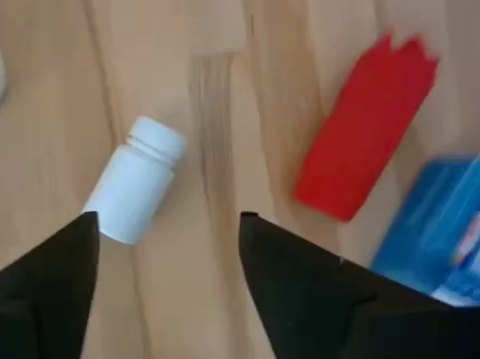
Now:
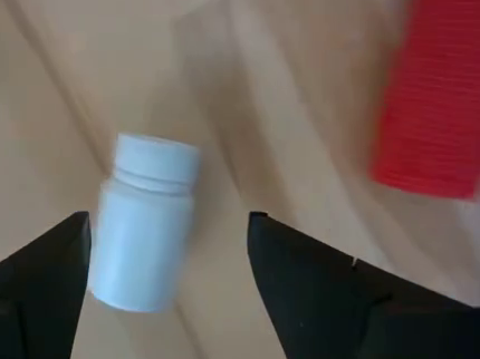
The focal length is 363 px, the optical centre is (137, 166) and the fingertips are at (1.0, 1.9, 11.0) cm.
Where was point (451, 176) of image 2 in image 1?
[341, 206]
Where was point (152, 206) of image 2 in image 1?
[149, 168]
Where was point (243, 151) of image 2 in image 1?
[215, 160]
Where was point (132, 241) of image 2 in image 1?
[129, 187]
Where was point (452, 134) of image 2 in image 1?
[345, 178]
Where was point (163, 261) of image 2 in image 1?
[145, 209]
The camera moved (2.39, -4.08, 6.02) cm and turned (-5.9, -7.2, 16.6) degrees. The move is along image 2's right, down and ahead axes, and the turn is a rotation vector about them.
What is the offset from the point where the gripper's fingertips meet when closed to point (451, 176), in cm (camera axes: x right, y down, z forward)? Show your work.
Same point in image 1: (341, 206)
Lens distortion: small
With the camera's turn undone = (341, 206) rotated by (5.9, 7.2, -16.6) degrees = (404, 99)
Shift in y = 99 - 176 = -77 px
Pixels from centre = 99 - 166 = -67 px
Depth = (focal length * move down - pixels from centre * move ahead) / shift = (363 * (-4.08) - (-67) * 6.02) / (-77) = (-1481.04 - (-403.34)) / (-77) = -1077.7 / (-77) = 14.0 cm
Right of the camera ≈ 12.3 cm
Down from the camera ≈ 0.4 cm
From the fingertips = (right, down, depth) - fingertips = (12.3, 0.4, 14.0) - (1.0, 1.9, 11.0) = (11.3, -1.5, 3.0) cm
Between the fingers? no
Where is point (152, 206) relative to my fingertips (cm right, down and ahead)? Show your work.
Same point in image 1: (149, 168)
Lens distortion: small
With the camera's turn undone = (149, 168) rotated by (5.9, 7.2, -16.6) degrees = (189, 121)
Shift in y = 121 - 206 = -85 px
Pixels from centre = 121 - 166 = -45 px
Depth = (focal length * move down - pixels from centre * move ahead) / shift = (363 * (-4.08) - (-45) * 6.02) / (-85) = (-1481.04 - (-270.9)) / (-85) = -1210.14 / (-85) = 14.2 cm
Right of the camera = (x - centre x) * depth / focal length = (152 - 137) * 14.2 / 363 = 0.6 cm
Down from the camera = (y - centre y) * depth / focal length = (206 - 166) * 14.2 / 363 = 1.6 cm
From the fingertips = (right, down, depth) - fingertips = (0.6, 1.6, 14.2) - (1.0, 1.9, 11.0) = (-0.4, -0.3, 3.2) cm
Between the fingers? no
